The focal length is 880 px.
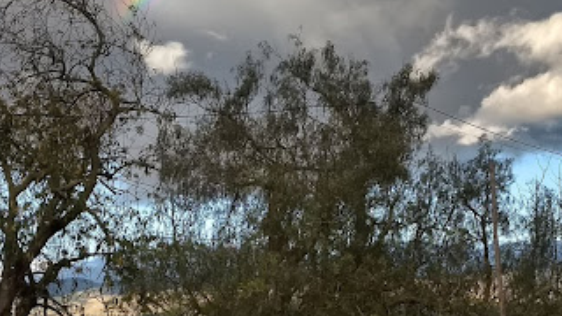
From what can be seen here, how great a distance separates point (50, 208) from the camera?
1495cm

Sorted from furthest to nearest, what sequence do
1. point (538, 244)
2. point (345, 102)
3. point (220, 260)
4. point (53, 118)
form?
1. point (538, 244)
2. point (345, 102)
3. point (220, 260)
4. point (53, 118)

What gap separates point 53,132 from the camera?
50.6ft

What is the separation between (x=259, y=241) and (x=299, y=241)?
896mm

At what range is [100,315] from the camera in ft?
56.9

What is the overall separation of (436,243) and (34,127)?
9.29 meters

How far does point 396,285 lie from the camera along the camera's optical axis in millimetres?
18852

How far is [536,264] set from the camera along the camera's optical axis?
112 feet

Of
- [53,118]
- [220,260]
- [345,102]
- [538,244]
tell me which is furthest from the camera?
[538,244]

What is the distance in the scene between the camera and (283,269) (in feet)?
57.9

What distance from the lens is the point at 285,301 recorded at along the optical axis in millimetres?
18014

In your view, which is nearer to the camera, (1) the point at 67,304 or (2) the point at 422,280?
(1) the point at 67,304

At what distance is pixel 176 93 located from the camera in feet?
72.7

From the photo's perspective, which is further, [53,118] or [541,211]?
[541,211]

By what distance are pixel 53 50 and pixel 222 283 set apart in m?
5.79

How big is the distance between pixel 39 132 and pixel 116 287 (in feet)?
11.3

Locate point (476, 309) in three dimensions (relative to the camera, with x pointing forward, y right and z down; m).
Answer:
(19.33, 4.26, 3.30)

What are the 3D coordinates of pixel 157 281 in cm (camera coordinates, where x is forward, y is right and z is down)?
(1829, -255, 254)

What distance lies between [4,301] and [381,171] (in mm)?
8835

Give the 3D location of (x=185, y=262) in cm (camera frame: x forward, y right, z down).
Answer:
(1815, -196, 213)

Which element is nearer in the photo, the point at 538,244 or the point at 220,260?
the point at 220,260

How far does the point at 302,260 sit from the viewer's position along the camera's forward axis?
60.5ft

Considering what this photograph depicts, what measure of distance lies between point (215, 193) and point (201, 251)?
6.76ft
